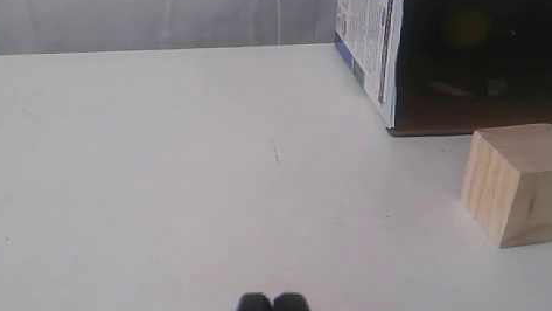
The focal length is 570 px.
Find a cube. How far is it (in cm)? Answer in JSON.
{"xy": [530, 181], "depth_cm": 35.7}
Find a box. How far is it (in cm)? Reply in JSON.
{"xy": [498, 115], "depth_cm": 52.3}
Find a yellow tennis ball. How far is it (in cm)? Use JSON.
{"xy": [468, 28], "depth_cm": 45.5}
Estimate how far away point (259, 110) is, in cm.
54.5
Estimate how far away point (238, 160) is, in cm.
46.9
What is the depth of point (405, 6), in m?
0.436
